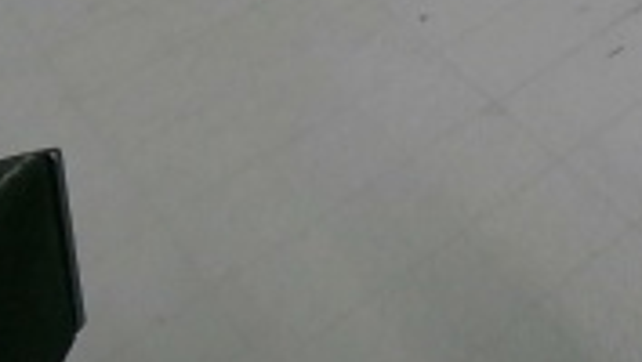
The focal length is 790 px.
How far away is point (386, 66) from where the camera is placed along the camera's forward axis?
175 millimetres

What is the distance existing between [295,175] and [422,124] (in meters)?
0.029

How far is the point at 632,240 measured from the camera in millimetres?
145

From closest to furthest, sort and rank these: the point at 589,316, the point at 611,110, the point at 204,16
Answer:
the point at 589,316, the point at 611,110, the point at 204,16

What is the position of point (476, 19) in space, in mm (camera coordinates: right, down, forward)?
(37, -38, 181)

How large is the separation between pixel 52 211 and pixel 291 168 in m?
0.077

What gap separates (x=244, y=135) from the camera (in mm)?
168

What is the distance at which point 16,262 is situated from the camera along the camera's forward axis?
0.265ft

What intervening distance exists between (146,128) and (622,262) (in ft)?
0.329

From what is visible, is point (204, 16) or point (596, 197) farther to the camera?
point (204, 16)

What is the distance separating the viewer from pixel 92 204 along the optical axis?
0.161 metres

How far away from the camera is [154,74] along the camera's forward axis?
0.180m

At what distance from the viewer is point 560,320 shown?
0.450 feet

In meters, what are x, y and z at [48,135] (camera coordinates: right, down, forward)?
(-0.058, -0.010, 0.172)

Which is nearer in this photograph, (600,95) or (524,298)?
(524,298)

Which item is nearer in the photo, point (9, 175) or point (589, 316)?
point (9, 175)

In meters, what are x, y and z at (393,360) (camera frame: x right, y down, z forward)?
(0.013, 0.031, 0.136)

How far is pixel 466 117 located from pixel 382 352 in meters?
0.055

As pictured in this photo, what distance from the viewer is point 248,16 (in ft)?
0.619

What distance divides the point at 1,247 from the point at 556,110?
0.120 m

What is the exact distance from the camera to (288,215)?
0.155m

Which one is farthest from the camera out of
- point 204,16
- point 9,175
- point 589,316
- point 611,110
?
point 204,16
